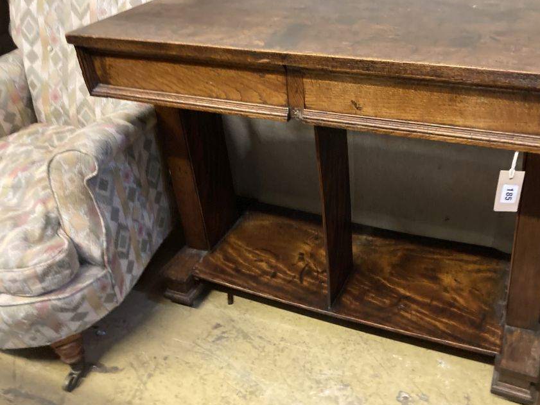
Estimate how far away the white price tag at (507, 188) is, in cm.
92.4
